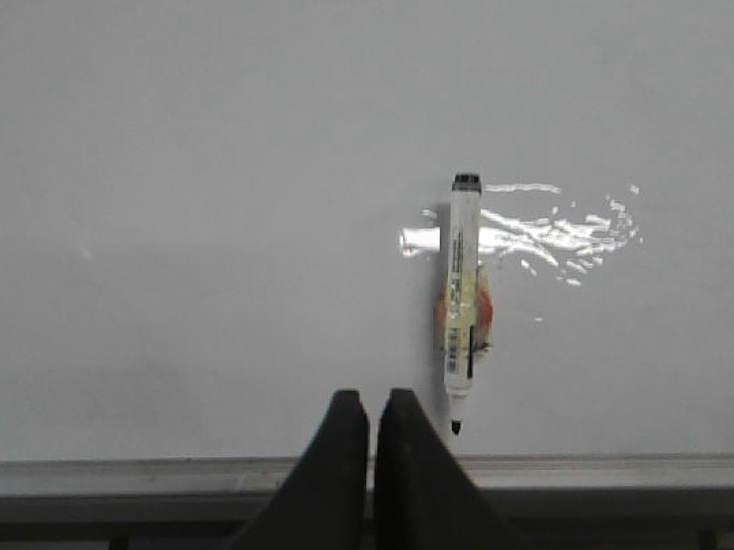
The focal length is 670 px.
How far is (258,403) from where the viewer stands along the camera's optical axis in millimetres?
366

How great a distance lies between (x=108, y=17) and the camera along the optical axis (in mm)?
365

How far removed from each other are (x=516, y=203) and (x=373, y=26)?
12.6 centimetres

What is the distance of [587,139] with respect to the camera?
368mm

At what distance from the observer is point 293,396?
1.204 feet

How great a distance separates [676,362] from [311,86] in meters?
0.25

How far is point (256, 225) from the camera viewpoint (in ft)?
1.20

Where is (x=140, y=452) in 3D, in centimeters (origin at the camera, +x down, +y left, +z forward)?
(9.4, 12.0, 36.5)

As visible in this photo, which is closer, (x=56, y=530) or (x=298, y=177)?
(x=298, y=177)

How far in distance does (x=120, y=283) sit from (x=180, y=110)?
0.10 metres

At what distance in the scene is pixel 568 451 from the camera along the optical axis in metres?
0.37

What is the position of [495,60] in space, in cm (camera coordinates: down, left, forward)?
(-11.9, -7.1, 36.7)

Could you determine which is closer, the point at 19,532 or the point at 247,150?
the point at 247,150

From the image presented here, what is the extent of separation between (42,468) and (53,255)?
0.369 ft

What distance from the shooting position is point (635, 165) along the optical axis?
36.8 centimetres

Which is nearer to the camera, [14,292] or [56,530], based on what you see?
[14,292]

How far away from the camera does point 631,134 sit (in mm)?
368

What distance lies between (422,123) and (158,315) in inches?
6.98

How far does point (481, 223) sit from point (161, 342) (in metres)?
0.18

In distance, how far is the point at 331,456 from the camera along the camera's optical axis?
0.296 ft

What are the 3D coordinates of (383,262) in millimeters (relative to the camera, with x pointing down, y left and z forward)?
(-7, -9, 367)
